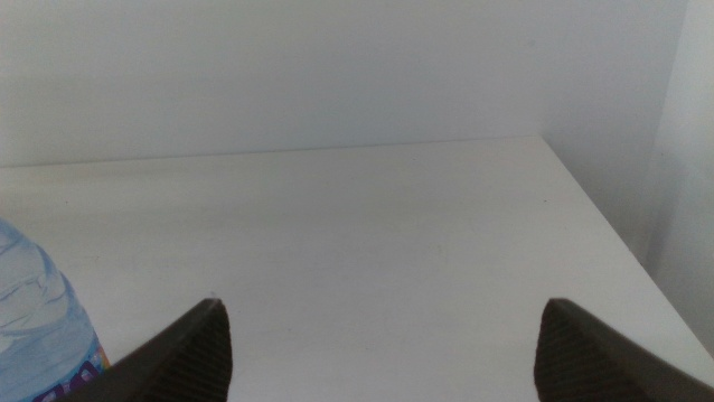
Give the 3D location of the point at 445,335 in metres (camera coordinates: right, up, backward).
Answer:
(0.060, -0.090, -0.340)

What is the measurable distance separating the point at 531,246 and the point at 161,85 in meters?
0.448

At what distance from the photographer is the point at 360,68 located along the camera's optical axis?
59.1 cm

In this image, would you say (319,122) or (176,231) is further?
(319,122)

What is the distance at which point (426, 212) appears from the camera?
485mm

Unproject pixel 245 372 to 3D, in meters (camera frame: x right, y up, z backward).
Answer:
(-0.071, -0.109, -0.322)

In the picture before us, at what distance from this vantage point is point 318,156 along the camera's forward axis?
62.0 cm

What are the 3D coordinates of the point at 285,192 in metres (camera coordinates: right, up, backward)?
(-0.076, 0.010, -0.542)

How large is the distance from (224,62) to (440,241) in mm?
331

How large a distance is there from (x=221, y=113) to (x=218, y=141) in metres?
0.038

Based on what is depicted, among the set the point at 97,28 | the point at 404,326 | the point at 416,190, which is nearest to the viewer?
the point at 404,326

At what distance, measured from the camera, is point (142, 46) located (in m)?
0.573

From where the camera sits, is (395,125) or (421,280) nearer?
(421,280)

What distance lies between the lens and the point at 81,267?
0.440 meters

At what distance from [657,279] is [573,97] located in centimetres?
26.2

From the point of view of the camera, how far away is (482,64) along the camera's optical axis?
592mm

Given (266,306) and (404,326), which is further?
(266,306)

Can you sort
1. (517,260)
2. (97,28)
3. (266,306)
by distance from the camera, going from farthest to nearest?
(97,28)
(517,260)
(266,306)

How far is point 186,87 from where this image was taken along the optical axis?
0.598 meters

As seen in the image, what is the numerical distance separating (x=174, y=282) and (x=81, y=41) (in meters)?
0.335

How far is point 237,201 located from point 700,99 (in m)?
0.510

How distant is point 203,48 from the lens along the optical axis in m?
0.576

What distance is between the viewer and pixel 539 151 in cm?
59.6
